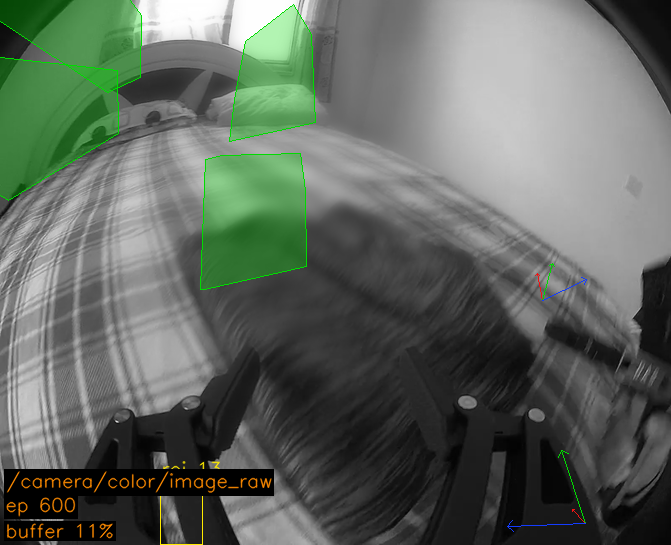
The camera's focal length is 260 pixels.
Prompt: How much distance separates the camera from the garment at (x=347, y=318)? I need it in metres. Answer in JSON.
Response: {"estimate_m": 0.169}

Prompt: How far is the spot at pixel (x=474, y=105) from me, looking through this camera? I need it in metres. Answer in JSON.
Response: {"estimate_m": 1.024}

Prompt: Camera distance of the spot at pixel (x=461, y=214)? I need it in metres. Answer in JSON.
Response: {"estimate_m": 0.476}

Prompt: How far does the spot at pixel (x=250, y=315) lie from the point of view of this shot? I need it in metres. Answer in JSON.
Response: {"estimate_m": 0.154}

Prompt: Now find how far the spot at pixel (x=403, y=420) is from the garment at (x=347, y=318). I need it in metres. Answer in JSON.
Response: {"estimate_m": 0.076}

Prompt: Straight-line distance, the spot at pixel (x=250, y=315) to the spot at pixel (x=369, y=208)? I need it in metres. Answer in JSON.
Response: {"estimate_m": 0.311}

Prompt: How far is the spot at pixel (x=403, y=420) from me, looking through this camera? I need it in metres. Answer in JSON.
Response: {"estimate_m": 0.117}

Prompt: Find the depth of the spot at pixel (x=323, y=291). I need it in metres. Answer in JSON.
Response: {"estimate_m": 0.187}

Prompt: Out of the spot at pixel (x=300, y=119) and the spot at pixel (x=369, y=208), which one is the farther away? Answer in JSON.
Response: {"estimate": "spot at pixel (x=300, y=119)"}

